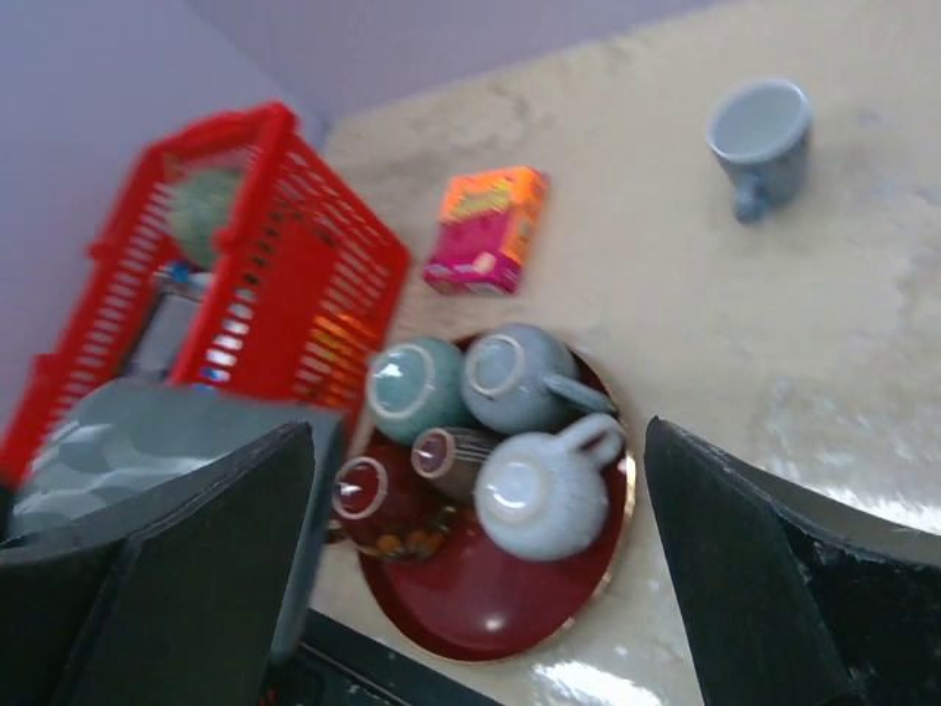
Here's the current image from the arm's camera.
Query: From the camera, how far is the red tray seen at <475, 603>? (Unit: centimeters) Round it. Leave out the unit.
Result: 51
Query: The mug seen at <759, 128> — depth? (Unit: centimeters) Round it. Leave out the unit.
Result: 44
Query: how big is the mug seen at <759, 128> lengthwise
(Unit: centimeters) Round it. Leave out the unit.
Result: 10
